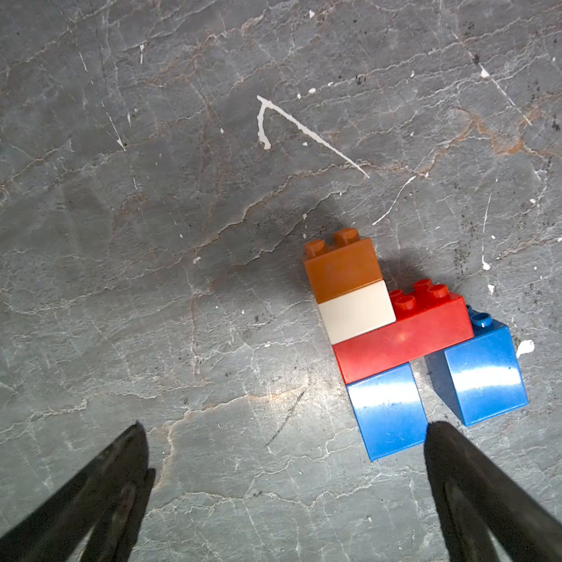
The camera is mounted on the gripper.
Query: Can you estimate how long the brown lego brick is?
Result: 31 mm
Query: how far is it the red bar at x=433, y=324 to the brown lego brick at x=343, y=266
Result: 48 mm
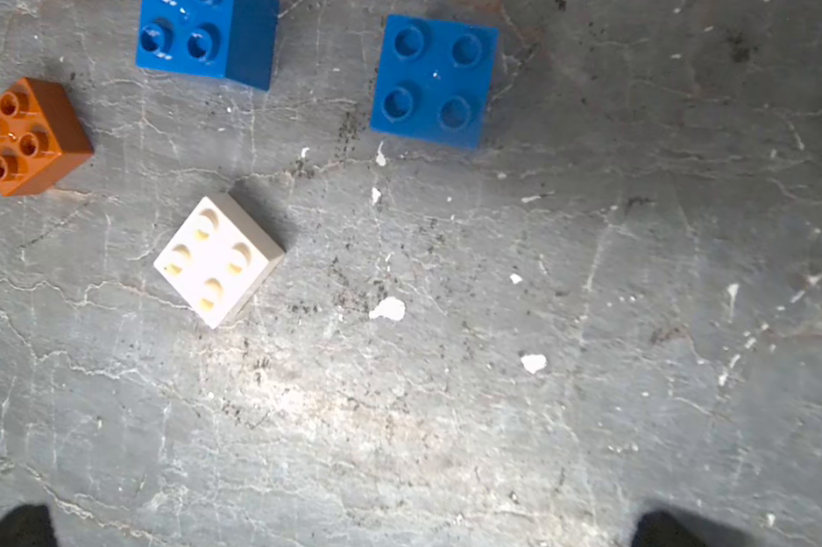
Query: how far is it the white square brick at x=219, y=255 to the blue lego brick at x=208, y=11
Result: 76 mm
